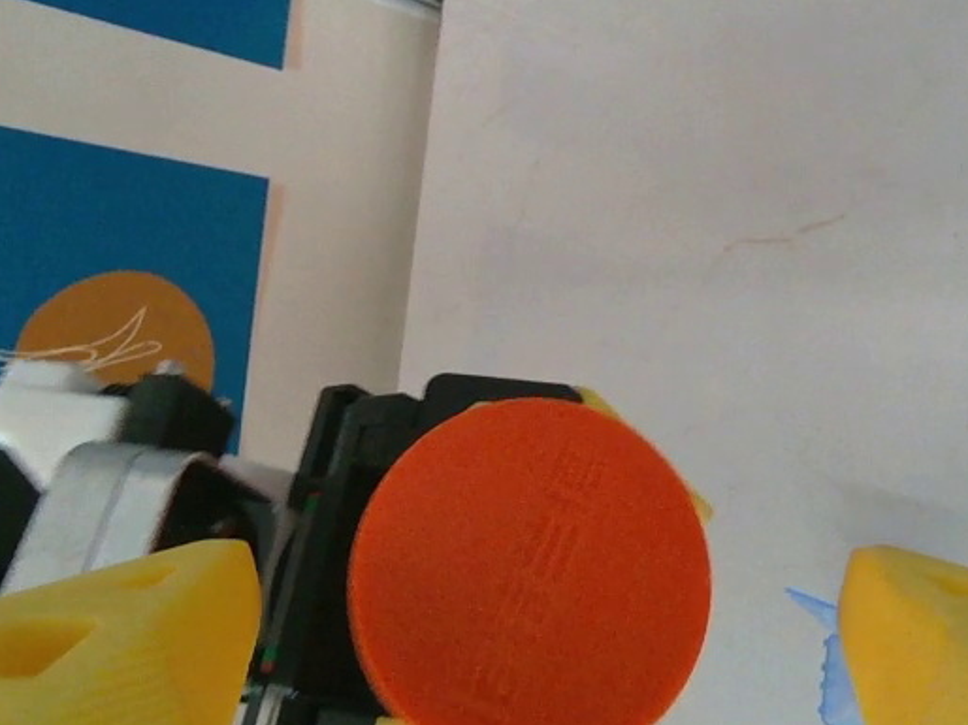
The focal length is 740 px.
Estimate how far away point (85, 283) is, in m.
0.64
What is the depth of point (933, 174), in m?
0.32
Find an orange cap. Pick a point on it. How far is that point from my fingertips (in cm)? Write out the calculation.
Where the fingertips would meet: pixel (549, 579), depth ≈ 9.4 cm
Orange cap: pixel (532, 558), depth ≈ 9.9 cm
Ahead = object depth − fingertip depth = 9.9 − 9.4 = 0.5 cm
Right of the fingertips ≈ -0.2 cm
Down from the fingertips ≈ -0.1 cm
Straight-line distance = √(ahead² + right² + down²) = √(0.5² + (-0.2)² + (-0.1)²) = 0.5 cm
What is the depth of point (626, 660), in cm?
9.5
